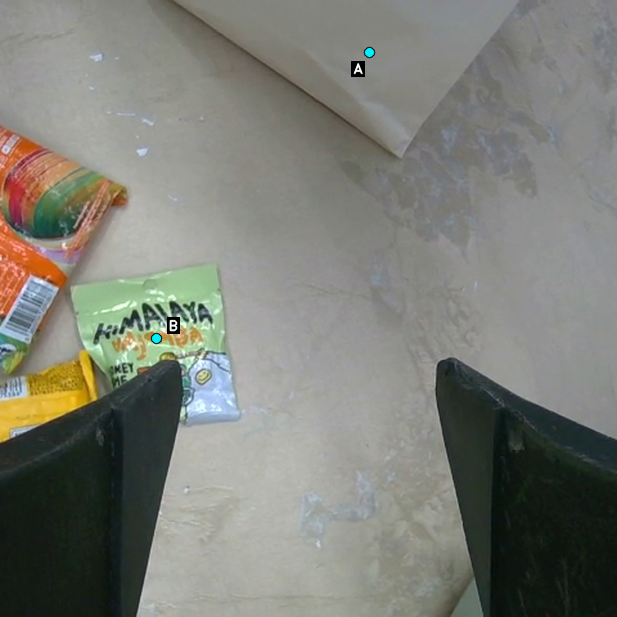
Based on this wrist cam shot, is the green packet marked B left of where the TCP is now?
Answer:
Yes.
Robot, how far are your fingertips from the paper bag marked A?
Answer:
9.2 inches.
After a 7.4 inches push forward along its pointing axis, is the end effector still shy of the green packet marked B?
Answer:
No.
